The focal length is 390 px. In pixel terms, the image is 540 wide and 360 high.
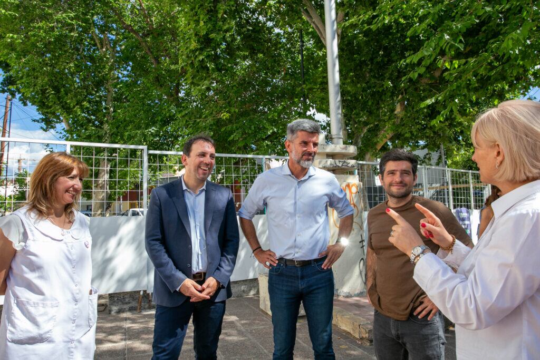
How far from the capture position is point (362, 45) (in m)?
12.2

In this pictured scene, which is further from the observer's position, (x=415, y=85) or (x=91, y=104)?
(x=91, y=104)

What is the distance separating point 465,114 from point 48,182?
13.3 m

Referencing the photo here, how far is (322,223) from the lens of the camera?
324 cm

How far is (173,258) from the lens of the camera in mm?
2971

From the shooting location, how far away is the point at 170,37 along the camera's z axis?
16.1 m

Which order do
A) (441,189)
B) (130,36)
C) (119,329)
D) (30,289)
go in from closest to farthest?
(30,289) < (119,329) < (441,189) < (130,36)

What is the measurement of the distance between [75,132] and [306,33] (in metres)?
9.85

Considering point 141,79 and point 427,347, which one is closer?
point 427,347

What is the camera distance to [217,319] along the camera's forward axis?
3.02 m

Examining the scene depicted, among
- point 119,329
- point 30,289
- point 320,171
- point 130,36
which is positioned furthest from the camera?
point 130,36

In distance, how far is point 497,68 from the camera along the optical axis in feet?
21.9

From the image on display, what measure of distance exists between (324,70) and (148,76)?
739 cm

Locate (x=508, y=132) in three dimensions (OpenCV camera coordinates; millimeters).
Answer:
(871, -175, 1422)

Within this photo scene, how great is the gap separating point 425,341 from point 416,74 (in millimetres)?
5517

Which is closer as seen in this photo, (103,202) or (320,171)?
(320,171)

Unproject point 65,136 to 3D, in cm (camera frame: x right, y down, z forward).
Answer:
(-906, -192, 1728)

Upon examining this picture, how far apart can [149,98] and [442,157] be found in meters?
13.2

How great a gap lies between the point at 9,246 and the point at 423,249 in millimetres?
2188

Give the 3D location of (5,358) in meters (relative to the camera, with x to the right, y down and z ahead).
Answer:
(-1.46, 0.98, 2.15)

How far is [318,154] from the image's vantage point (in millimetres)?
6324

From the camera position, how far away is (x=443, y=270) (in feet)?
5.03

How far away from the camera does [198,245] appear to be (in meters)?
3.04
